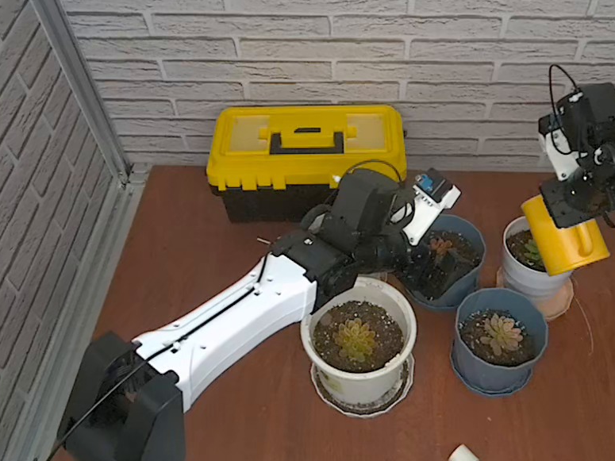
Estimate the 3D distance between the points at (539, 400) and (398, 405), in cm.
22.5
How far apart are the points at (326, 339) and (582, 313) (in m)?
0.466
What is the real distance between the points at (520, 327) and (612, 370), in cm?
18.4
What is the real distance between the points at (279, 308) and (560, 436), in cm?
55.4
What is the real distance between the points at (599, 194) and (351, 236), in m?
0.277
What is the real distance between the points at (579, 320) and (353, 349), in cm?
42.7
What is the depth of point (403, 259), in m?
0.715
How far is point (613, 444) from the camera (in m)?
0.874
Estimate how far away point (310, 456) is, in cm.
85.3
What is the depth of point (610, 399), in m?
0.919
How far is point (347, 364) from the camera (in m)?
0.849
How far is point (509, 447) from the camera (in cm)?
86.6
